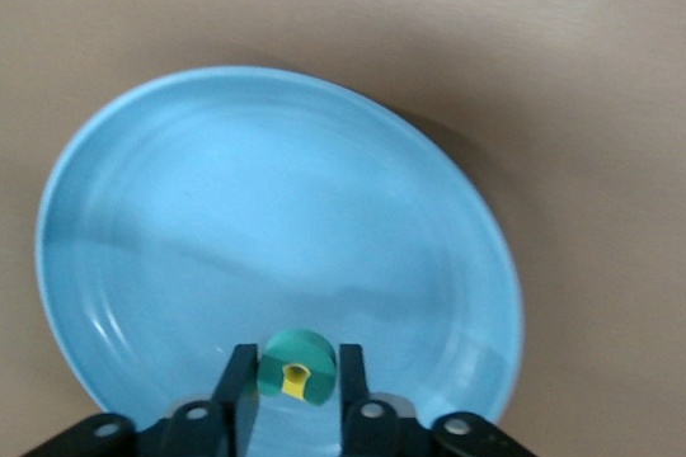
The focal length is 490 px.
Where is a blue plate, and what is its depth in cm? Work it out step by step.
Pixel: (235, 205)
Edge pixels: (37, 248), (504, 244)
Size in pixels = √((504 − 37)² + (248 − 244)²) = 467 px
True size ≈ 18.8 cm
Distance = focal length × true size ÷ size in pixels = 490 × 18.8 ÷ 467 = 19.7 cm
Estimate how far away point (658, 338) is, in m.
0.20
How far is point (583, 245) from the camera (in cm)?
18.9
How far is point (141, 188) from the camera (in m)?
0.21
